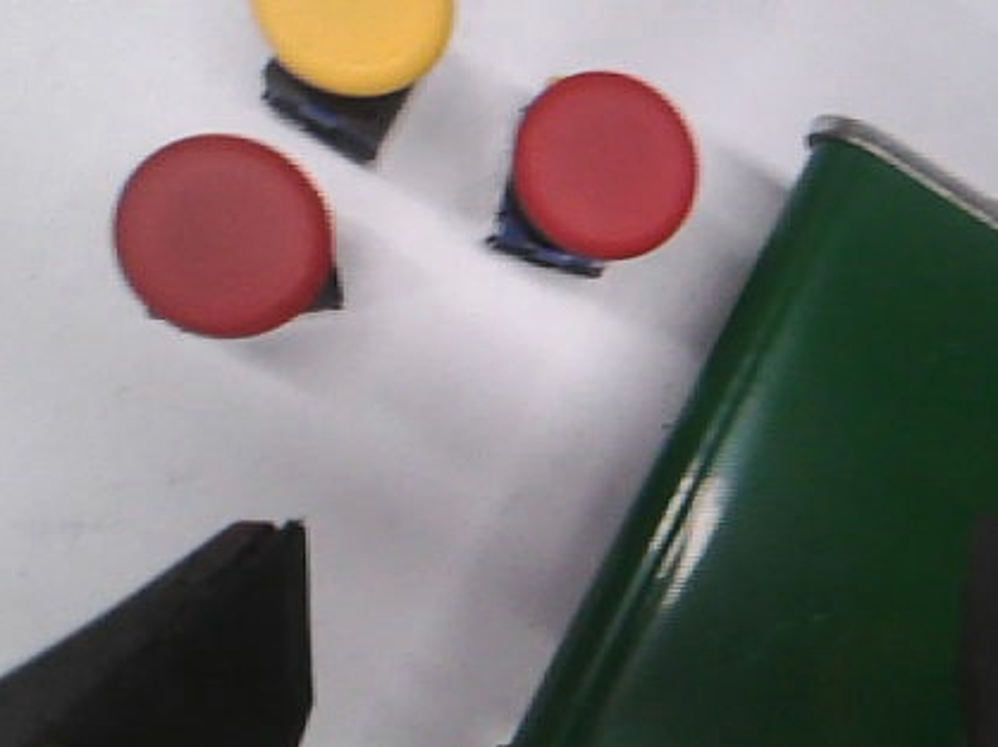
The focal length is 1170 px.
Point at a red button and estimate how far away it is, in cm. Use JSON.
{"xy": [225, 244], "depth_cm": 21.8}
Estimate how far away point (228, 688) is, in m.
0.095
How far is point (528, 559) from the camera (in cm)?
30.4
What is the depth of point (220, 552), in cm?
10.4
